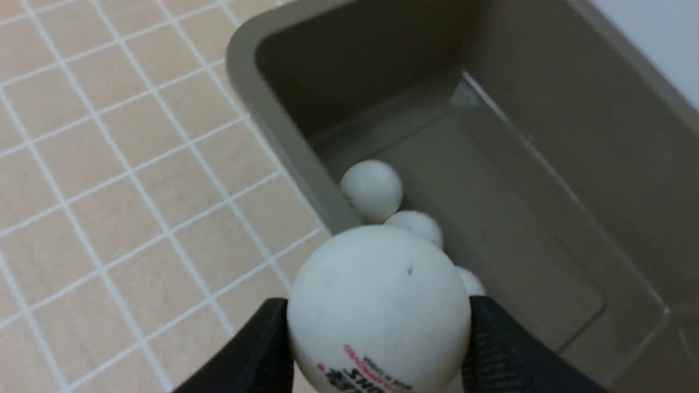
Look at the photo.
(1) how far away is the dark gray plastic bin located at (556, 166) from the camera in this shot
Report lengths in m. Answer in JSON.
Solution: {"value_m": 0.361}
